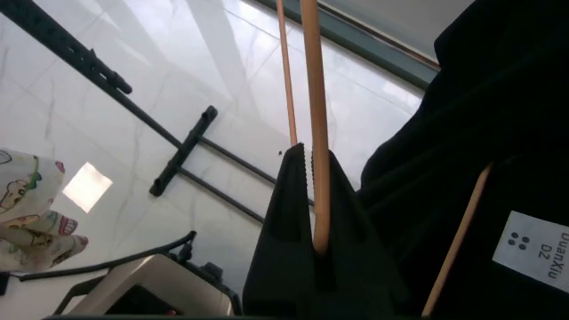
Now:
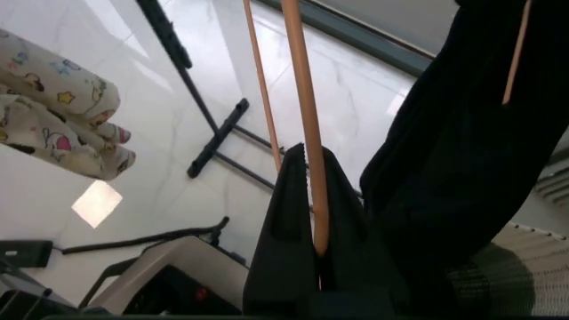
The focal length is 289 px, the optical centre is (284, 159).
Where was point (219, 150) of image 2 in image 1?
[183, 166]
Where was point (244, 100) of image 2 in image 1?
[211, 107]
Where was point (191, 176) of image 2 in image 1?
[155, 195]
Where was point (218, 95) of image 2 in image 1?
[182, 102]
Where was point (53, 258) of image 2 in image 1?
[11, 285]
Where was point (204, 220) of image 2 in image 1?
[169, 240]
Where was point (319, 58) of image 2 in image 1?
[296, 55]
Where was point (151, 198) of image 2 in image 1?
[114, 219]
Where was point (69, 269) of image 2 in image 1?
[30, 298]
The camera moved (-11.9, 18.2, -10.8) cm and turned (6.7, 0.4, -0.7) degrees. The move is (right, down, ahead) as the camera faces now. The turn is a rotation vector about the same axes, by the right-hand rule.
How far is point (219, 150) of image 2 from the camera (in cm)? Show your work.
Same point in image 1: (183, 166)
Lens distortion: small
Without the rotation = (183, 166) rotated by (-6.7, -0.4, 0.7) degrees = (179, 199)
Disparity in y = 199 - 150 = 49 px
Pixels from centre = 199 - 159 = 40 px
Depth = (focal length × move down - pixels from centre × move ahead) / disparity = (289 × 18.2 - 40 × (-10.8)) / 49 = (5259.8 - (-432)) / 49 = 5691.8 / 49 = 116.2 cm
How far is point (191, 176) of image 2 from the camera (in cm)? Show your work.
Same point in image 1: (155, 195)
Lens distortion: small
Without the rotation = (155, 195) rotated by (-6.7, -0.4, 0.7) degrees = (149, 229)
Disparity in y = 229 - 176 = 53 px
Pixels from centre = 229 - 159 = 70 px
Depth = (focal length × move down - pixels from centre × move ahead) / disparity = (289 × 18.2 - 70 × (-10.8)) / 53 = (5259.8 - (-756)) / 53 = 6015.8 / 53 = 113.5 cm
